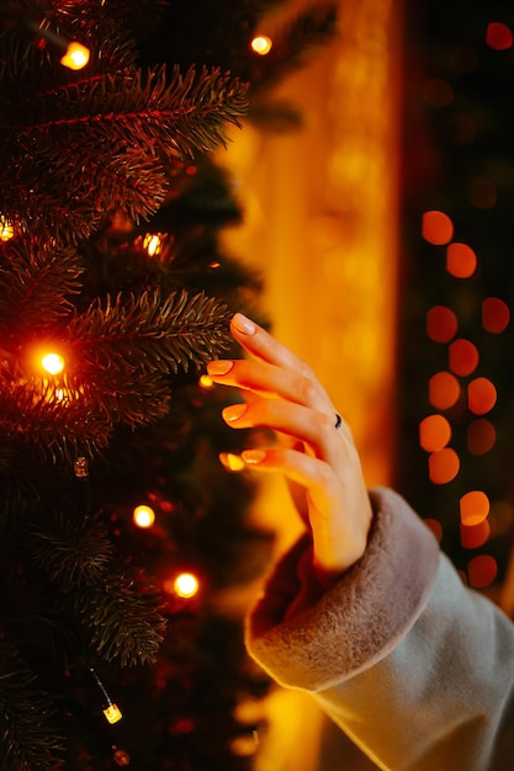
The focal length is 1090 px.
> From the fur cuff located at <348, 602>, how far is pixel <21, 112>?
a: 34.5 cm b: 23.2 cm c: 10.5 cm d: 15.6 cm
a
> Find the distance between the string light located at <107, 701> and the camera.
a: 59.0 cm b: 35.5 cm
a
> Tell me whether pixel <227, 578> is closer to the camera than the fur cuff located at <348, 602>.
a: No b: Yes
a
